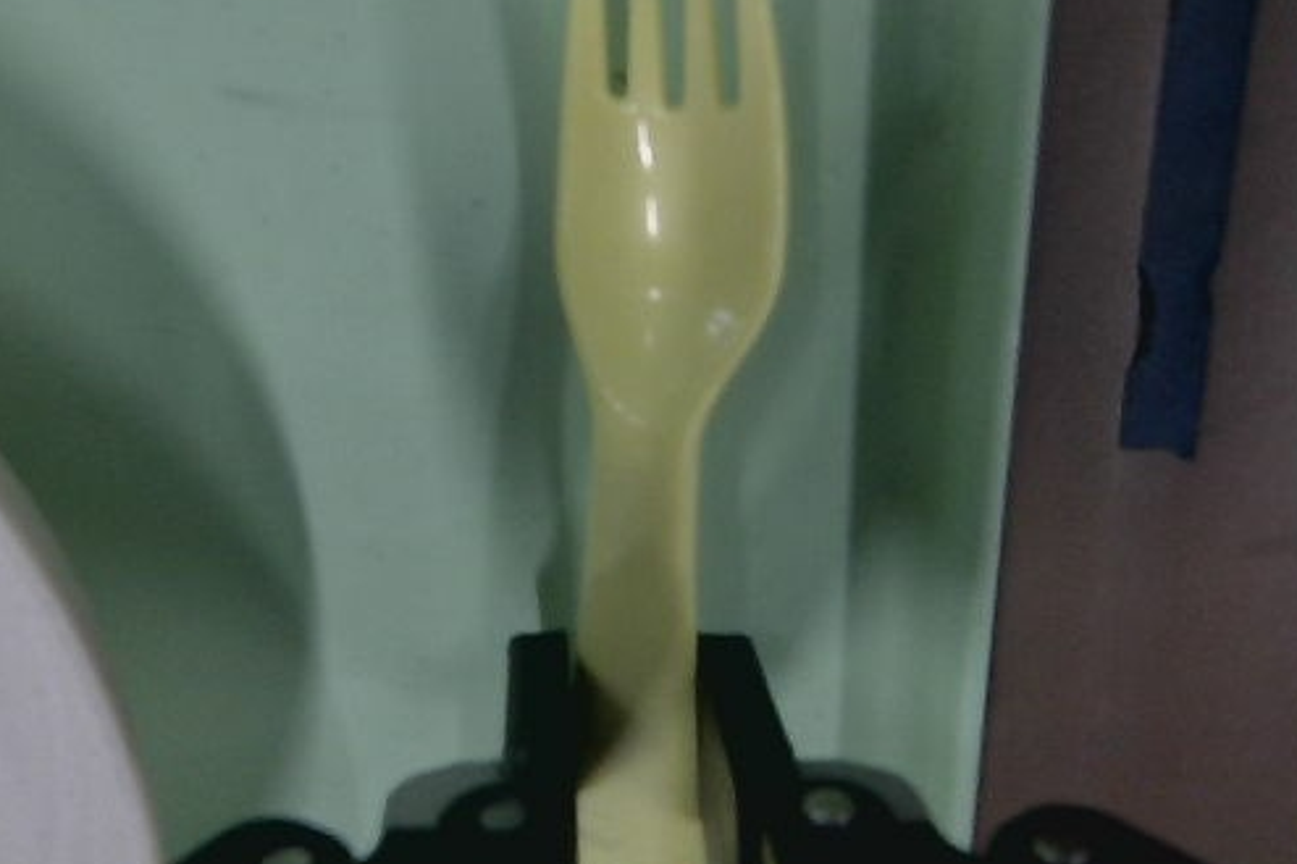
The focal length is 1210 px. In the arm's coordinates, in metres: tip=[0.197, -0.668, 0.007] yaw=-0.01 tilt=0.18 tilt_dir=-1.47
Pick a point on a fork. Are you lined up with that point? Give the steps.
Fork: pixel (673, 187)
Spot straight below the gripper: (633, 721)
Gap right in the image ~ 0.003 m
Gap up in the image ~ 0.073 m
Image right, in the arm's axes = (cos(yaw), sin(yaw)) = (cos(-0.01), sin(-0.01)) = (1.000, -0.010)
Image up, in the arm's axes = (-sin(yaw), cos(yaw)) = (0.010, 1.000)
Move = gap right * image right + gap up * image up = 0.003 * (1.000, -0.010) + 0.073 * (0.010, 1.000) = (0.004, 0.073) m
Target = tip + move = (0.197, -0.668) + (0.004, 0.073) = (0.201, -0.595) m
Length of the move = sqrt(0.004**2 + 0.073**2) = 0.073 m
Lined up (within 0.02 m)? 0.073 >= 0.02, so no
